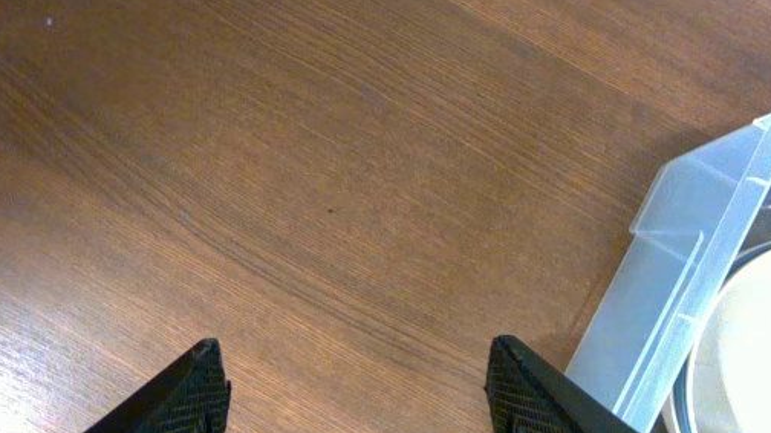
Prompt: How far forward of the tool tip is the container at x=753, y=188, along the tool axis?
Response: 15.8 cm

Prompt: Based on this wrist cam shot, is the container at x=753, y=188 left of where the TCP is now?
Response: Nope

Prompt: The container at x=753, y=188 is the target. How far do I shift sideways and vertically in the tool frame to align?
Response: 20.3 cm right, 4.0 cm down

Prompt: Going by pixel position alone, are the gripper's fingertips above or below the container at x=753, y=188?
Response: Below

